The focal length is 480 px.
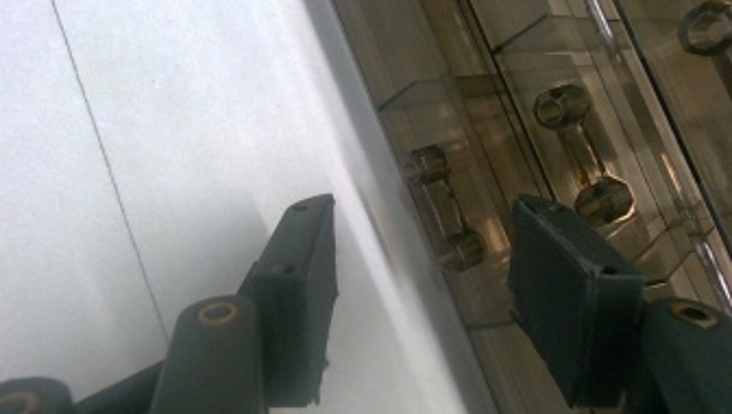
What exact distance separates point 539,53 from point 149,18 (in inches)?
3.81

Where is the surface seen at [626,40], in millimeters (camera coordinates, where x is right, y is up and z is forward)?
(58, 37, 102)

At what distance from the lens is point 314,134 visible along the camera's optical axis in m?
0.13

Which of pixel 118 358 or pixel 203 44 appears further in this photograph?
pixel 203 44

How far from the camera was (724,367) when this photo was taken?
0.177 ft

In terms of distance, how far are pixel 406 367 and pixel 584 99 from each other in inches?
3.26

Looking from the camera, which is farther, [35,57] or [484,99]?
[484,99]

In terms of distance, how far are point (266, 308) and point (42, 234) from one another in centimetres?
5.3

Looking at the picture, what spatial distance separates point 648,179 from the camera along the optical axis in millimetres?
106

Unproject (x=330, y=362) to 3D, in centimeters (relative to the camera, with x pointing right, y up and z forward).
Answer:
(-0.9, -3.9, 11.7)

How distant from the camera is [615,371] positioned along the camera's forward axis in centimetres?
6.9

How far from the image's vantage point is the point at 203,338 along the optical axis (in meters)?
0.06

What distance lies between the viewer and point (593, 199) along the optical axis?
110 mm

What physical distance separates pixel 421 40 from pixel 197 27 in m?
0.06

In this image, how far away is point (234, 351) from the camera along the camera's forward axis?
6.1 cm

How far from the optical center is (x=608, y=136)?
0.358 ft

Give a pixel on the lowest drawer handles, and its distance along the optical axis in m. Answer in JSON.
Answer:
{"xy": [445, 212], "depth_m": 0.133}

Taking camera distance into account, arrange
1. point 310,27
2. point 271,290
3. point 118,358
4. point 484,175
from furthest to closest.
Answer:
point 310,27 → point 484,175 → point 118,358 → point 271,290
